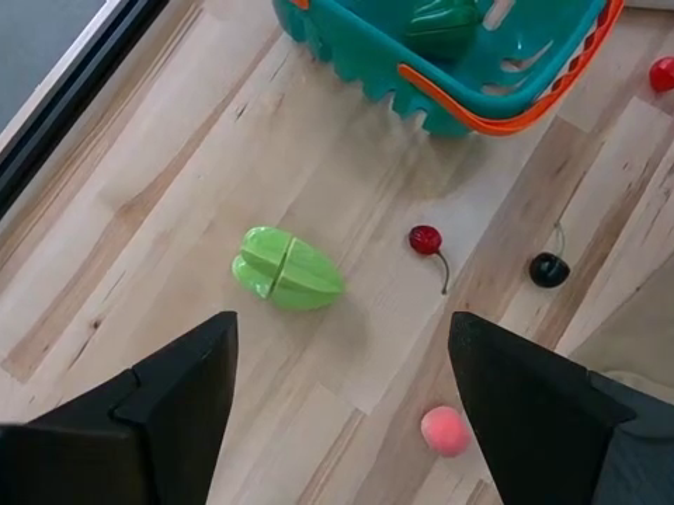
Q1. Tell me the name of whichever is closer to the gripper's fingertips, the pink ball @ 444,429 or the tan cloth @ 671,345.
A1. the pink ball

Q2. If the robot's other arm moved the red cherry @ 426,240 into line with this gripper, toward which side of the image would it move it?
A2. left

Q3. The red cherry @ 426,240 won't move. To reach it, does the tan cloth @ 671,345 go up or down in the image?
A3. up

